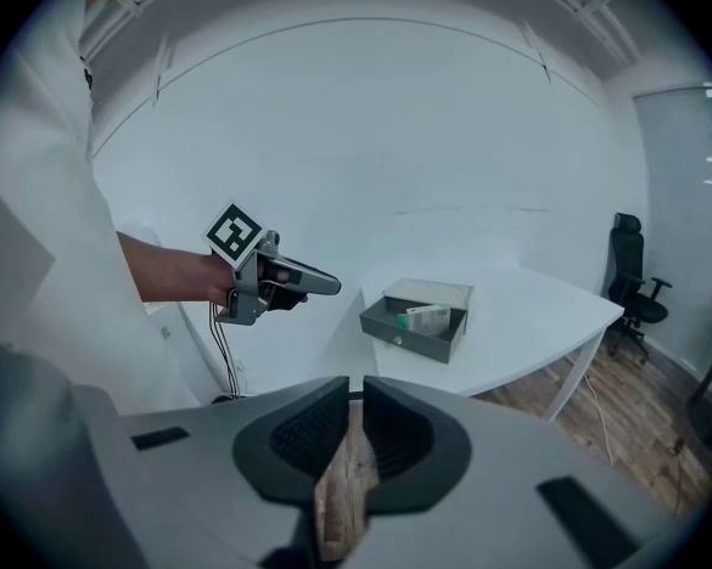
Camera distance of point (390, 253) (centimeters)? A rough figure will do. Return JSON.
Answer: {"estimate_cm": 76}
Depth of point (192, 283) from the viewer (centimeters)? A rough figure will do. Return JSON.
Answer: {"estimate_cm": 19}
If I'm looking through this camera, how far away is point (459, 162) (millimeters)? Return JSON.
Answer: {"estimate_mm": 653}
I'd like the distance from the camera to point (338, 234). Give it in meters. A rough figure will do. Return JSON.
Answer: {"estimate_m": 0.73}
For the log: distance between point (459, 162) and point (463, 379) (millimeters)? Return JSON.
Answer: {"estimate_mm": 835}
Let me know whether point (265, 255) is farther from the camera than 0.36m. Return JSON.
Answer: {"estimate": false}
